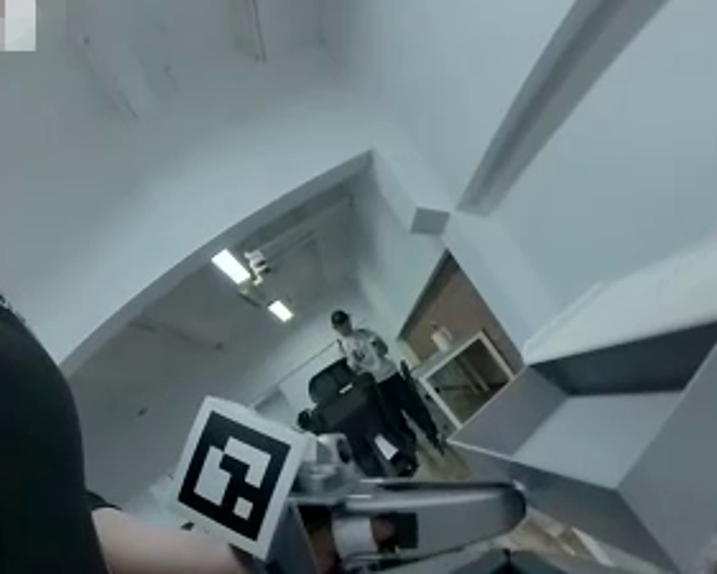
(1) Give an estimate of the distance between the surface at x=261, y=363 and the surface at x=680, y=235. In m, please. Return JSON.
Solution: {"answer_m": 5.89}
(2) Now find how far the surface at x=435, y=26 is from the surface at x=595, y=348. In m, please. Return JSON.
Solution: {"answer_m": 1.73}
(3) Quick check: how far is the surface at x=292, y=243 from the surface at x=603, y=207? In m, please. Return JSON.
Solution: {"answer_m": 3.80}
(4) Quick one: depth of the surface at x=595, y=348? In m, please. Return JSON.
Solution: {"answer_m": 0.23}
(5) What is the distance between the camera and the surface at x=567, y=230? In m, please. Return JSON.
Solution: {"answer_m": 1.62}
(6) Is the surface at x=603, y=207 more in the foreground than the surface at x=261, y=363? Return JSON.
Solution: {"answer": true}
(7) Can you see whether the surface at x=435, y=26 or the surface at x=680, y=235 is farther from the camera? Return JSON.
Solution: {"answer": "surface at x=435, y=26"}
